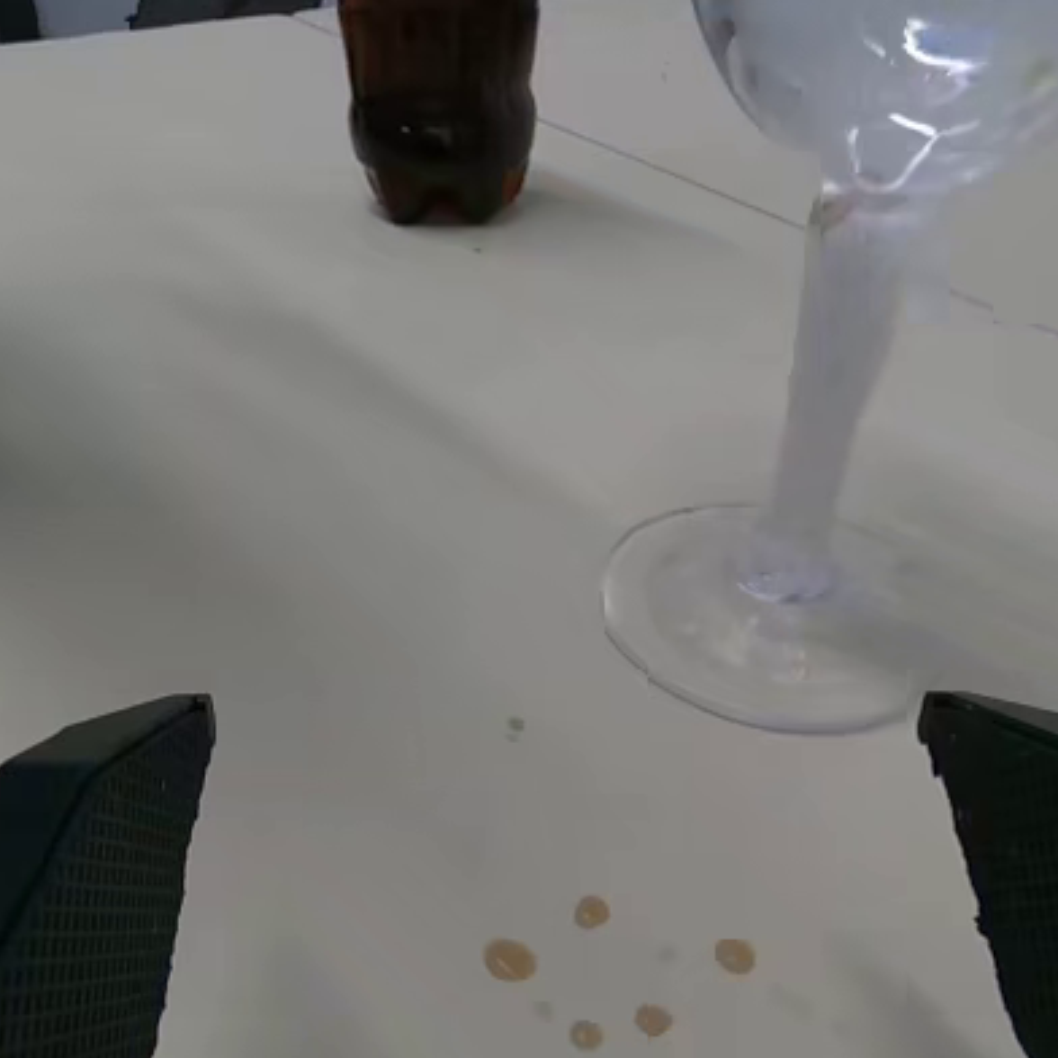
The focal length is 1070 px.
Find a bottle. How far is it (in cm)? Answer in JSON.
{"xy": [441, 47], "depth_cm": 32.8}
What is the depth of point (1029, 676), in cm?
20.1
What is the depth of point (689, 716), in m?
0.193
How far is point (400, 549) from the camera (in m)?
0.229
